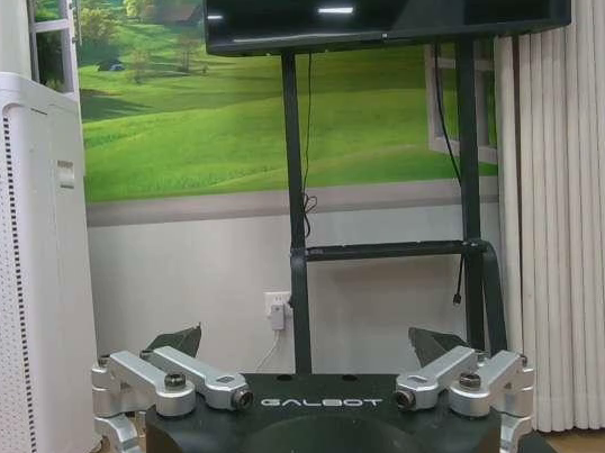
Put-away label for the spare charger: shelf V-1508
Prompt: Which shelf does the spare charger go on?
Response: The spare charger goes on shelf V-1508.

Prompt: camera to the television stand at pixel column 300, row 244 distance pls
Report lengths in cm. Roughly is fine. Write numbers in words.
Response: one hundred thirty-three centimetres

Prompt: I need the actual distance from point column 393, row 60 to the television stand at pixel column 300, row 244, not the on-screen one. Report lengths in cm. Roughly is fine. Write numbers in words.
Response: sixty-six centimetres

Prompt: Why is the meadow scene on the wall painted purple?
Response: It isn't purple, it's green.

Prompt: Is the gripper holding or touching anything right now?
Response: No, the gripper doesn't appear to be holding or touching anything.

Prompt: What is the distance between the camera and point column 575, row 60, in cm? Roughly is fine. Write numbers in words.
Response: one hundred twenty-five centimetres

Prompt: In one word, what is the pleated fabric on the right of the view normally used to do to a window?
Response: Cover

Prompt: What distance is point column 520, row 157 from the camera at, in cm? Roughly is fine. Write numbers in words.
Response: one hundred twenty-nine centimetres

